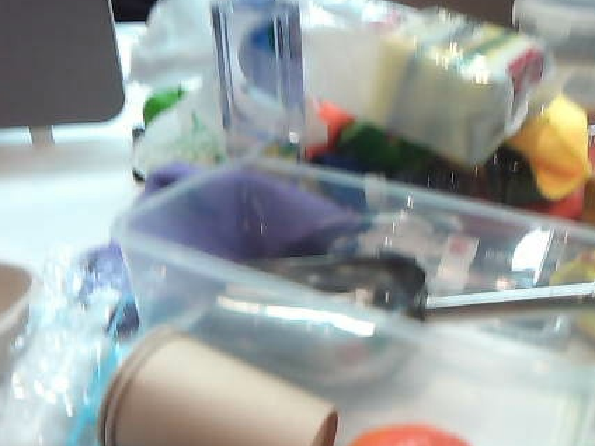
Prompt: Kindly provide the distance between the metal ice scoop at 503,302 and the point at 170,345. I need it in centimeters. Digits only.
Response: 18.0

Prompt: Of the point at 82,112 and the metal ice scoop at 503,302, is the latter farther from the camera?
Response: No.

Prompt: Is the camera closer to the point at 170,345 than to the point at 76,232?
Response: Yes.

Prompt: What depth does the camera see the point at 141,250 at in centimeters? Digits only.
Response: 35.9

